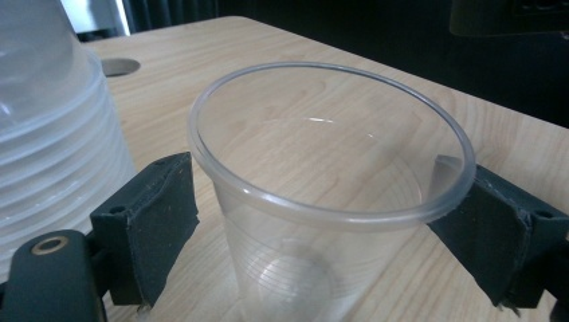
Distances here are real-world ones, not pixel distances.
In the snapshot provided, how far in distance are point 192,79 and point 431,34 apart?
3.194ft

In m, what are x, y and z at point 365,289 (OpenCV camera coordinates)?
(0.039, 0.062, 0.140)

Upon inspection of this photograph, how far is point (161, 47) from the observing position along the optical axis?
35.5cm

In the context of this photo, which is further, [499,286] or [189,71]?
[189,71]

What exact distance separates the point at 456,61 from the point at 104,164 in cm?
112.6

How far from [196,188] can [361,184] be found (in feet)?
0.348

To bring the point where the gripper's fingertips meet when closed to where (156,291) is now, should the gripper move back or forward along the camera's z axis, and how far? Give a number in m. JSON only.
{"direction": "back", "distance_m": 0.040}

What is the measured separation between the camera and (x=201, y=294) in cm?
13.1

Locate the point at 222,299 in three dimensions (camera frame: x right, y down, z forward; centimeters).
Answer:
(-2.8, 6.2, 13.0)

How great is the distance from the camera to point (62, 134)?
74 millimetres

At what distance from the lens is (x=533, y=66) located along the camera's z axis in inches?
32.70

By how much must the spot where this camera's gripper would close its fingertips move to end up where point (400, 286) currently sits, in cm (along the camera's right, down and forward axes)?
(4.7, 5.4, 2.8)

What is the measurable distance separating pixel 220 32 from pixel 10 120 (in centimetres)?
39.1

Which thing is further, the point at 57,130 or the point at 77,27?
the point at 77,27

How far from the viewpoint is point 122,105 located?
248mm

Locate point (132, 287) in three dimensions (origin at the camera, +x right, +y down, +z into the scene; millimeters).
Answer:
(-36, 30, 68)

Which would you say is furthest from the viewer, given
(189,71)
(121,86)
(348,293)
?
(189,71)

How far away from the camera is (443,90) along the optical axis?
1.058 ft

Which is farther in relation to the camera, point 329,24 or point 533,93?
point 329,24

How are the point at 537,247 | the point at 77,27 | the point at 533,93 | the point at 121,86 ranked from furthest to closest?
the point at 77,27, the point at 533,93, the point at 121,86, the point at 537,247

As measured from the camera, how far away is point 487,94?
942 millimetres

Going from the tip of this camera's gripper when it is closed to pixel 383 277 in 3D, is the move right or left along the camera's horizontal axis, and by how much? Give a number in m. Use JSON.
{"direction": "right", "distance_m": 0.040}

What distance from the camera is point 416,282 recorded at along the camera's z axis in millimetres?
144

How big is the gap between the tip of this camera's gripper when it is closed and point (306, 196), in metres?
0.071

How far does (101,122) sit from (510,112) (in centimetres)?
35.9

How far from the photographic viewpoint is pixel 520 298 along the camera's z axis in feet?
0.222

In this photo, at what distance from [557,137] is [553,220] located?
0.930ft
